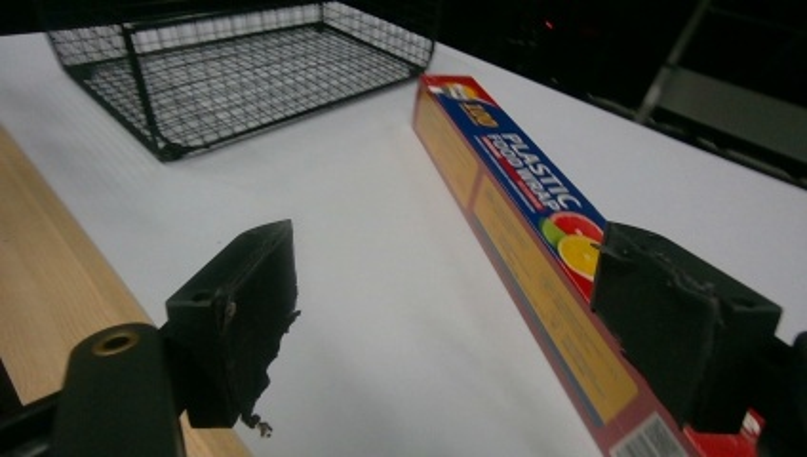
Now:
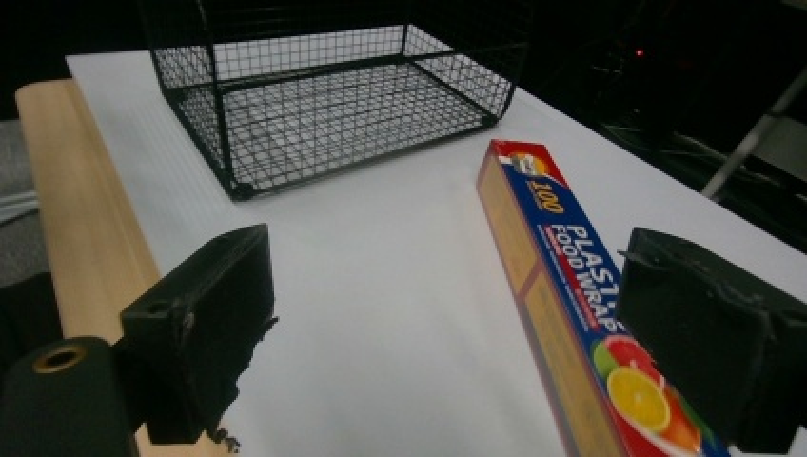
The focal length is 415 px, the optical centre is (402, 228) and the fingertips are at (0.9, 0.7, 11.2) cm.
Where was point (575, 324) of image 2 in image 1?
[523, 208]
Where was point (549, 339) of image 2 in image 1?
[500, 234]
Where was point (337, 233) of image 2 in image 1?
[279, 179]
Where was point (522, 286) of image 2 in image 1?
[469, 198]
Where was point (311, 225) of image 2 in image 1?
[250, 175]
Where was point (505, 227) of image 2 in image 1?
[444, 150]
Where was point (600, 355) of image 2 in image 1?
[548, 228]
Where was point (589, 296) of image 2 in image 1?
[531, 185]
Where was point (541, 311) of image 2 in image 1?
[490, 211]
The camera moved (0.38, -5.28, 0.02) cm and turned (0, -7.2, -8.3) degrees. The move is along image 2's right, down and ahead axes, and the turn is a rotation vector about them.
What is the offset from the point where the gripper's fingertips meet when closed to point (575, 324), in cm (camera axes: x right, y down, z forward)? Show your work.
In image 1: (523, 208)
Lens distortion: small
With the camera's turn undone = (523, 208) rotated by (0, 7.2, 8.3) degrees = (584, 229)
Parallax in y = 229 - 324 = -95 px
Pixels from centre = 229 - 228 = 1 px
Depth = (focal length · move down - pixels from centre · move ahead) / parallax = (415 · (-5.28) - 1 · 0.02) / (-95) = (-2191.2 - 0.02) / (-95) = -2191.22 / (-95) = 23.1 cm
Right of the camera = (x - centre x) · depth / focal length = (575 - 402) · 23.1 / 415 = 9.6 cm
Down from the camera = (y - centre y) · depth / focal length = (324 - 228) · 23.1 / 415 = 5.3 cm
From the fingertips = (right, down, depth) - fingertips = (9.6, 5.3, 23.1) - (0.9, 0.7, 11.2) = (8.7, 4.6, 11.9) cm
If I closed now, would that point be between the fingertips? no
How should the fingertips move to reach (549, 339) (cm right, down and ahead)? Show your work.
In image 1: (500, 234)
Lens distortion: small
With the camera's turn undone = (500, 234) rotated by (0, 7.2, 8.3) degrees = (555, 253)
Parallax in y = 253 - 339 = -86 px
Pixels from centre = 253 - 228 = 25 px
Depth = (focal length · move down - pixels from centre · move ahead) / parallax = (415 · (-5.28) - 25 · 0.02) / (-86) = (-2191.2 - 0.5) / (-86) = -2191.7 / (-86) = 25.5 cm
Right of the camera = (x - centre x) · depth / focal length = (549 - 402) · 25.5 / 415 = 9.0 cm
Down from the camera = (y - centre y) · depth / focal length = (339 - 228) · 25.5 / 415 = 6.8 cm
From the fingertips = (right, down, depth) - fingertips = (9.0, 6.8, 25.5) - (0.9, 0.7, 11.2) = (8.1, 6.1, 14.3) cm
If I closed now, would that point be between the fingertips? no
